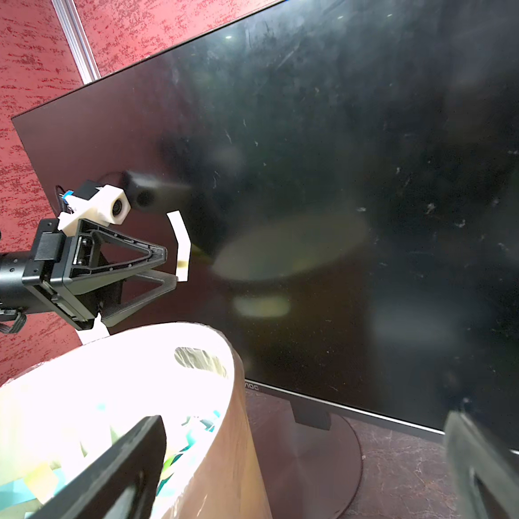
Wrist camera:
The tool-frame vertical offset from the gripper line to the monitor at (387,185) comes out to 3.6 cm up.
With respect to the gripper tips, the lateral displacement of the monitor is 6.3 cm right.
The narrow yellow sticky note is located 29.3 cm from the end effector's fingertips.
